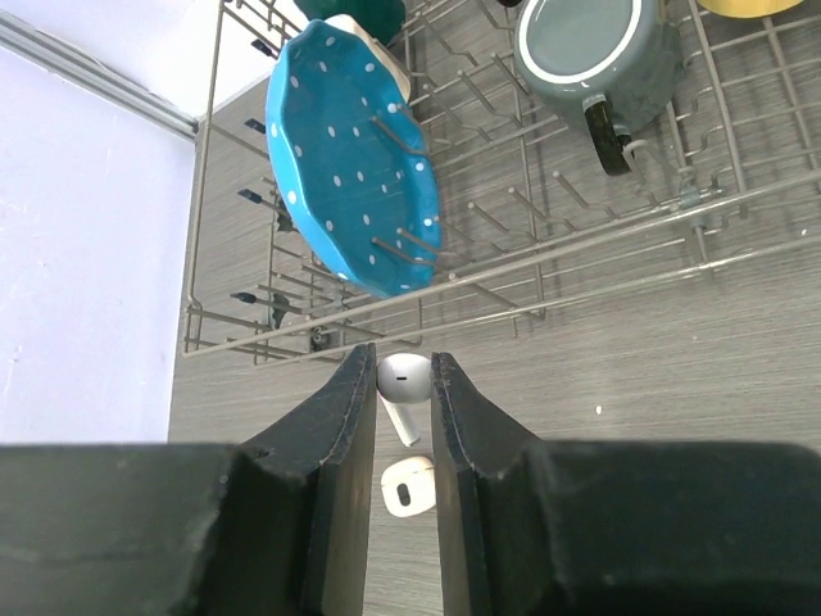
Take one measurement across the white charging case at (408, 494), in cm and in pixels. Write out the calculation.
Physical span ≈ 4.6 cm
Edges: (406, 459), (410, 516)
Span in pixels = √((410 − 406)² + (516 − 459)²) = 57 px
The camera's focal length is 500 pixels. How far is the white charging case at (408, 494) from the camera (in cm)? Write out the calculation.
Distance = focal length × physical span ÷ span in pixels = 500 × 4.6 ÷ 57 = 40.4 cm
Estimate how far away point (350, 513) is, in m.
0.086
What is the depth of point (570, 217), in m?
0.405
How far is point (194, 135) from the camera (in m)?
0.870
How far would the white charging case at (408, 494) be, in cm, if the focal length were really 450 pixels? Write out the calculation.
Distance = focal length × physical span ÷ span in pixels = 450 × 4.6 ÷ 57 = 36.3 cm
